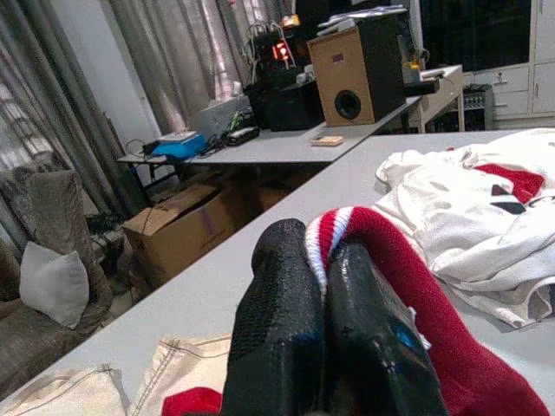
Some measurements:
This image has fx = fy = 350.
Of the two, pixel <64, 197> and pixel <353, 237>, the one nearest the camera is pixel <353, 237>.
Between pixel <509, 209> and pixel <306, 243>, the more distant from the lens is pixel <509, 209>.
Looking through the camera, pixel <74, 359> is about 56.4 cm away.
The camera sees pixel <116, 361> at a depth of 52.6 cm.
In camera coordinates, pixel <207, 356> has a depth of 47.8 cm.
Pixel <74, 359> and pixel <207, 356> are 24.8 cm apart.
